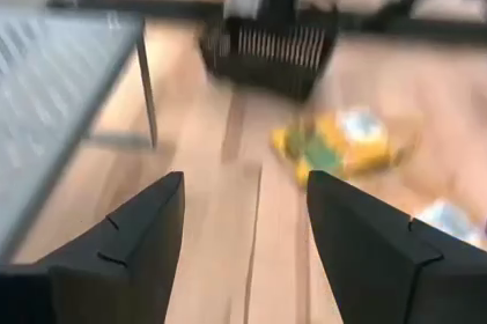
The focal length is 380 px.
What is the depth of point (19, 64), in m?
0.254
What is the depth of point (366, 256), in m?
0.074
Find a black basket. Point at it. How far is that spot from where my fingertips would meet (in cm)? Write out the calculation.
Where the fingertips would meet: at (249, 184), depth ≈ 11.0 cm
Black basket: at (272, 59), depth ≈ 41.8 cm
Forward = object depth - fingertip depth = 41.8 - 11.0 = 30.8 cm
Right of the fingertips ≈ 5.4 cm
Down from the fingertips ≈ -8.5 cm
Straight-line distance = √(forward² + right² + down²) = √(30.8² + 5.4² + (-8.5)²) = 32.4 cm
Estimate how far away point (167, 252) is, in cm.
8.1
